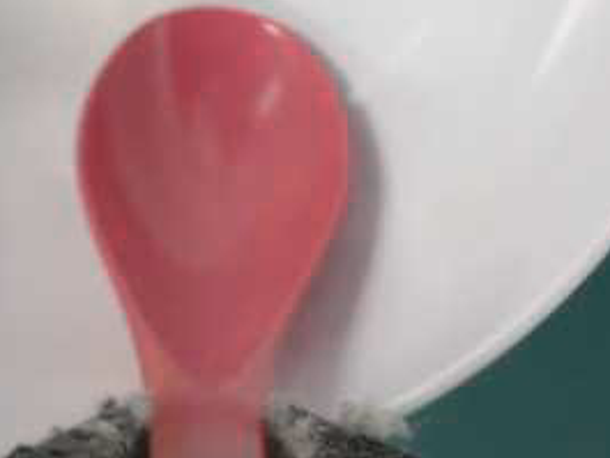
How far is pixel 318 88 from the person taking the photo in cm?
21.0

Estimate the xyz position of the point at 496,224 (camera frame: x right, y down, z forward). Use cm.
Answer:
(2.5, 0.0, 19.7)

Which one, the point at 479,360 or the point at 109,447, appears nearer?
the point at 109,447

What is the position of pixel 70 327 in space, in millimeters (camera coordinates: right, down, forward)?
(-33, 14, 207)

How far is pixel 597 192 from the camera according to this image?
0.613 ft

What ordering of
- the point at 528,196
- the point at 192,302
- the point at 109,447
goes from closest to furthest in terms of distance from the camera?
the point at 109,447
the point at 192,302
the point at 528,196

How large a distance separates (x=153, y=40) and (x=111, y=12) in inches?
1.11

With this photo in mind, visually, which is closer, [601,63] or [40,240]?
[601,63]

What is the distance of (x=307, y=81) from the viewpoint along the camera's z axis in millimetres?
211

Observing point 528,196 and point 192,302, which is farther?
point 528,196

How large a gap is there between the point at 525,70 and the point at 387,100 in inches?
0.96

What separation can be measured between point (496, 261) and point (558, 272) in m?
0.01

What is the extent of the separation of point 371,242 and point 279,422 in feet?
0.23

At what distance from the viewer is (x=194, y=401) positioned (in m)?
0.14

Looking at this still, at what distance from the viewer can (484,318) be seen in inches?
7.36

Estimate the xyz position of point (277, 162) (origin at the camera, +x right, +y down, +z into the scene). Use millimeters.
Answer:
(-4, -9, 200)

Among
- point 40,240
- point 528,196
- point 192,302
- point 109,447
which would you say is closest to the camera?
point 109,447

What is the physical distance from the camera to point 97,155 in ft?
0.65

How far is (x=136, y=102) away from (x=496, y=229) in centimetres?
5.1

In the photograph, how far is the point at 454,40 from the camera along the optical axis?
0.22 meters

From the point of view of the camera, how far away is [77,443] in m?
0.13

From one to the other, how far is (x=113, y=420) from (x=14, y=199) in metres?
0.09

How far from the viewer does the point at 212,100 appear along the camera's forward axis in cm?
20.8
